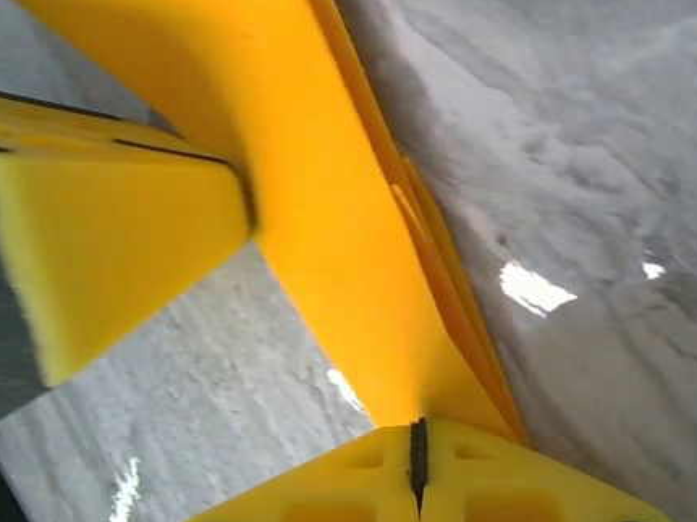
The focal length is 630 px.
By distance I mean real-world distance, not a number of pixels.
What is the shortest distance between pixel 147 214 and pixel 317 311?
0.032 m

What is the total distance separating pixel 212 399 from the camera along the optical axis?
0.486 ft

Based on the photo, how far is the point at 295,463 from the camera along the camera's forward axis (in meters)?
0.130

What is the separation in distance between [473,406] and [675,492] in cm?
2.8

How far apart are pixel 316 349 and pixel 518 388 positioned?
42mm

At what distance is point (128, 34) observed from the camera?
5.04 inches

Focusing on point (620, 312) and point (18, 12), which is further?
point (18, 12)

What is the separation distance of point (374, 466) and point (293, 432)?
0.167 feet

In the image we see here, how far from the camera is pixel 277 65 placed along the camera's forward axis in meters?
0.103

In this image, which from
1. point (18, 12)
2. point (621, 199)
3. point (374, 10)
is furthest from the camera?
point (18, 12)

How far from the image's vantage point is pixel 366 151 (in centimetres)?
9.4

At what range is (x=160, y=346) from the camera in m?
0.161

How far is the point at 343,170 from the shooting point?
9.8 cm

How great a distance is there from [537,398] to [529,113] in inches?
1.49

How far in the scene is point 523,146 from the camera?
0.077 m

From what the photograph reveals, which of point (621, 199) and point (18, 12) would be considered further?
point (18, 12)

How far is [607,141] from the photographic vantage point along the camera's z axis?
69 mm

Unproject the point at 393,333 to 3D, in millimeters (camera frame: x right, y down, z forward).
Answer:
(7, 11, 98)

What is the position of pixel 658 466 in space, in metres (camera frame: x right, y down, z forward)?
(0.037, 0.025, 0.074)

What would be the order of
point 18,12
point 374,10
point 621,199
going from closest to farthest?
point 621,199
point 374,10
point 18,12

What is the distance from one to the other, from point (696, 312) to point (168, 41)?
4.08 inches

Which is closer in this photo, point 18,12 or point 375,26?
point 375,26

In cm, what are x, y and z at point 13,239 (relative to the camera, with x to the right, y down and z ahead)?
(-4.6, -0.3, 9.2)
